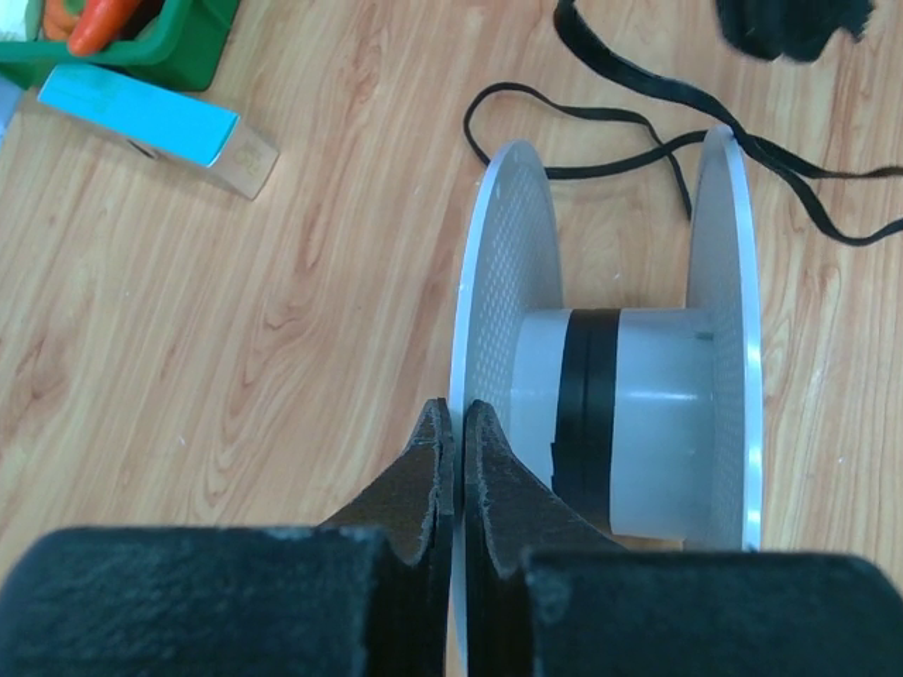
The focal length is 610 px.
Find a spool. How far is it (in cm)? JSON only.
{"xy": [624, 388], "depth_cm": 17.6}
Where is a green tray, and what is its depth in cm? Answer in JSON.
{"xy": [171, 59], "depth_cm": 42.7}
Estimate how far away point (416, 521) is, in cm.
7.9
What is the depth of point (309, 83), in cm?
44.2
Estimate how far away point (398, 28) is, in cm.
43.1
